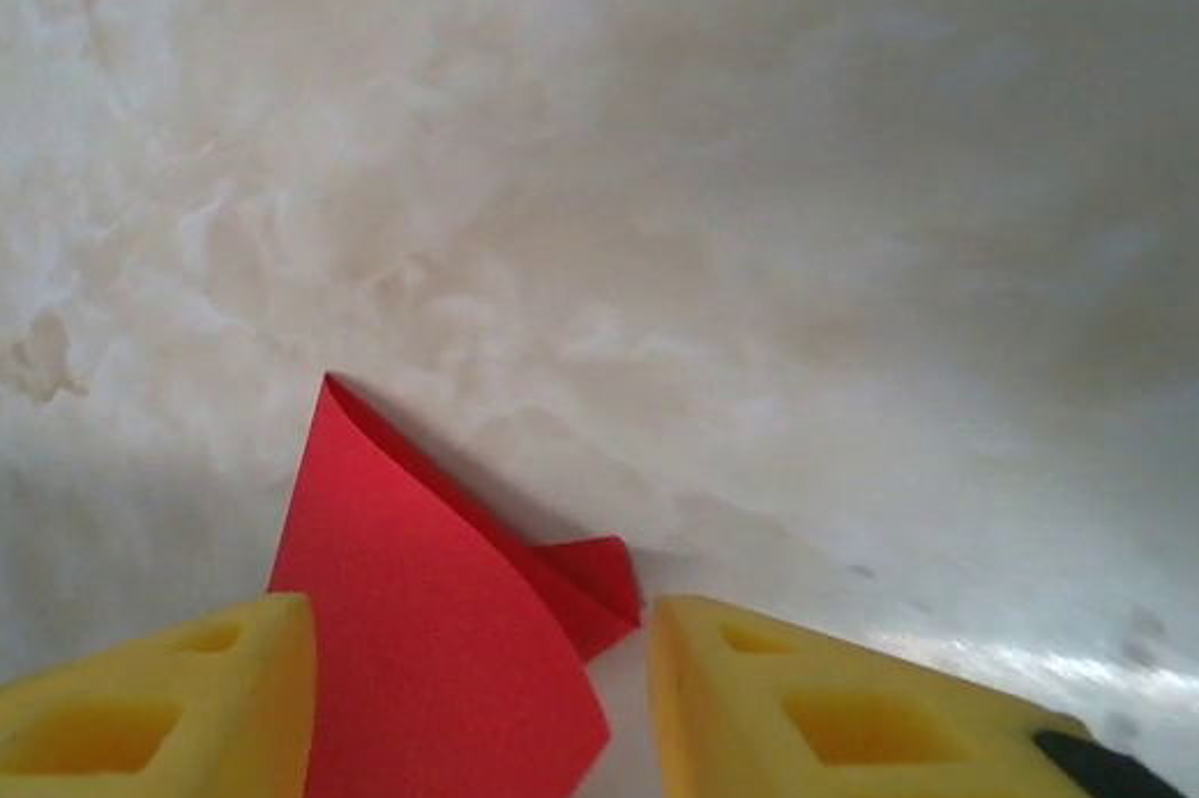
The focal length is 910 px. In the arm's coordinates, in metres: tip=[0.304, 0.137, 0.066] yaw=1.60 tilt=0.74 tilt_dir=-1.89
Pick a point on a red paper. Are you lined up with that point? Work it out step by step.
Red paper: pixel (460, 727)
Spot straight below the gripper: (732, 468)
Offset right in the image ≈ -0.045 m
Offset up in the image ≈ -0.061 m
Image right, in the arm's axes = (cos(yaw), sin(yaw)) = (cos(1.60), sin(1.60)) = (-0.029, 1.000)
Image up, in the arm's axes = (-sin(yaw), cos(yaw)) = (-1.000, -0.029)
Move = offset right · image right + offset up · image up = -0.045 · (-0.029, 1.000) + (-0.061) · (-1.000, -0.029) = (0.062, -0.043) m
New position = tip + move = (0.304, 0.137) + (0.062, -0.043) = (0.366, 0.094) m
Distance to move = √(0.062² + (-0.043)²) = 0.075 m
Lined up (within 0.02 m)? 0.075 ≥ 0.02, so no
